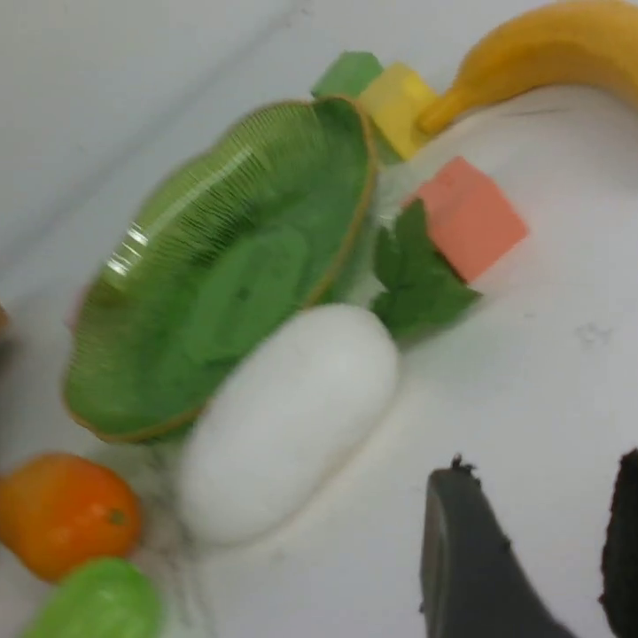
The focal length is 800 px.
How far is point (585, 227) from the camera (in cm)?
34.2
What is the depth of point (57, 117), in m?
0.797
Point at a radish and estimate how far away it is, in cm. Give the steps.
Pixel: (287, 421)
Opposite edges: (186, 531), (378, 320)
Span in pixels = √((378 − 186)² + (531 − 320)²) = 285 px
Real span ≈ 13.2 cm
Distance from the camera = focal length × real span ÷ span in pixels = 800 × 13.2 ÷ 285 = 37.1 cm
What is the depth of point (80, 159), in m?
0.827
